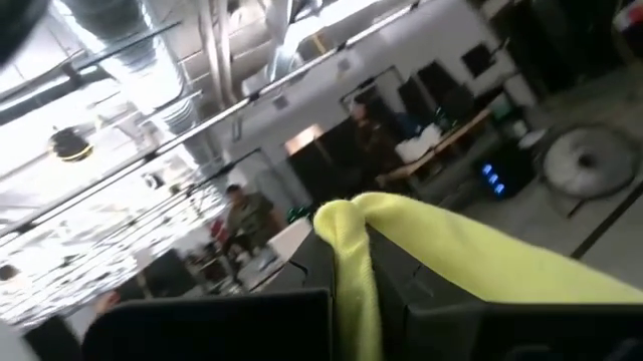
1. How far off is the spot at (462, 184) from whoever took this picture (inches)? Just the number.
145
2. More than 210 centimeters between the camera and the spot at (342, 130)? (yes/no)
yes
